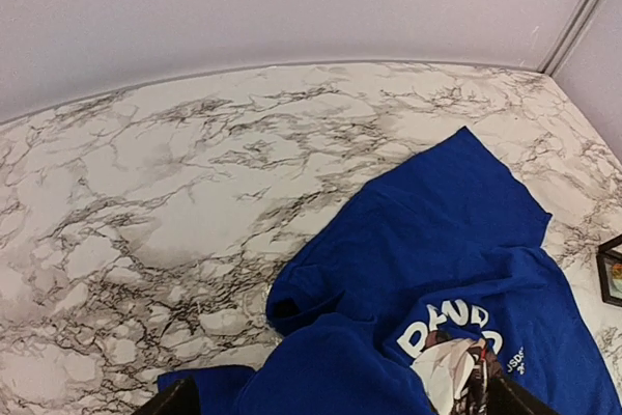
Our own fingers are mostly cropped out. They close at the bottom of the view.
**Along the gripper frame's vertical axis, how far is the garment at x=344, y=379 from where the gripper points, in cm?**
7.1 cm down

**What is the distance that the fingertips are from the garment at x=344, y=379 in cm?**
about 9.8 cm

